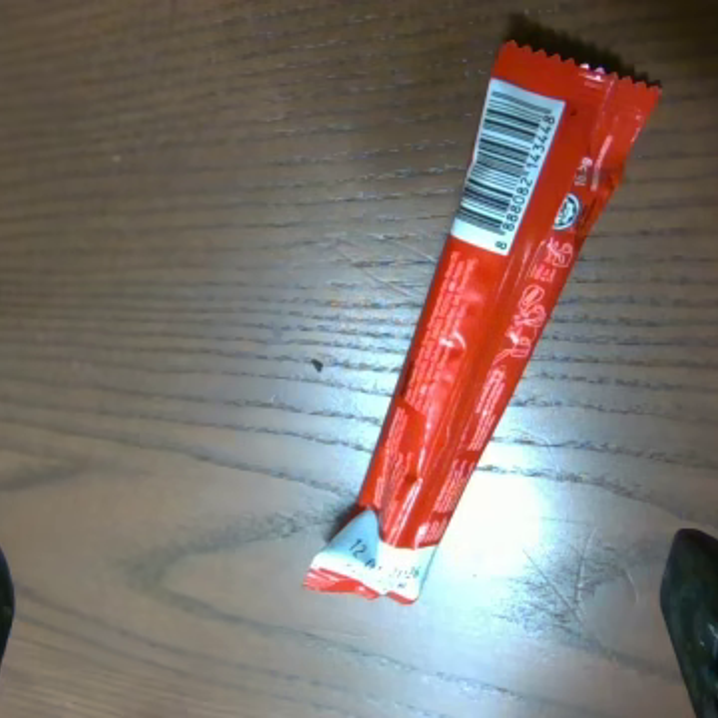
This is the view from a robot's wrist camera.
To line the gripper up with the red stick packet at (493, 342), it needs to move 3.9 cm to the right.
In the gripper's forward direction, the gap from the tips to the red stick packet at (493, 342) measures 6.6 cm.
